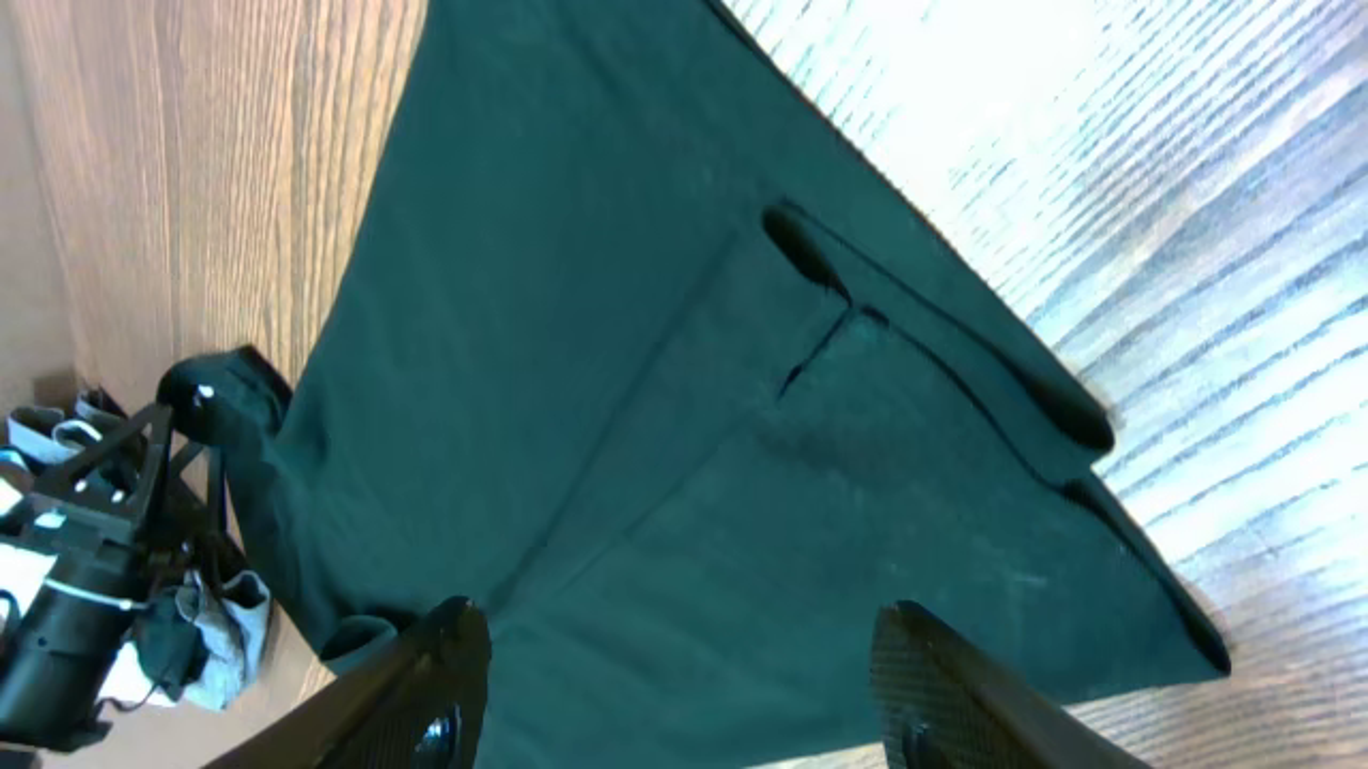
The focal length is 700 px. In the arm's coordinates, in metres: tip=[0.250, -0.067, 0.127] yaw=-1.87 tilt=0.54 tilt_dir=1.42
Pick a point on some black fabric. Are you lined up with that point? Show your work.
Black fabric: pixel (680, 419)
Going straight down, the gripper lands at: (926, 308)
Gap right in the image ~ -0.081 m
Gap up in the image ~ -0.065 m
Image right, in the arm's axes = (cos(yaw), sin(yaw)) = (cos(-1.87), sin(-1.87)) = (-0.295, -0.956)
Image up, in the arm's axes = (-sin(yaw), cos(yaw)) = (0.956, -0.295)
Move = gap right * image right + gap up * image up = -0.081 * (-0.295, -0.956) + (-0.065) * (0.956, -0.295) = (-0.038, 0.097) m
Goal = tip + move = (0.250, -0.067) + (-0.038, 0.097) = (0.212, 0.030) m
Length of the move = sqrt((-0.038)**2 + 0.097**2) = 0.104 m
Lined up (within 0.02 m)? 0.104 >= 0.02, so no
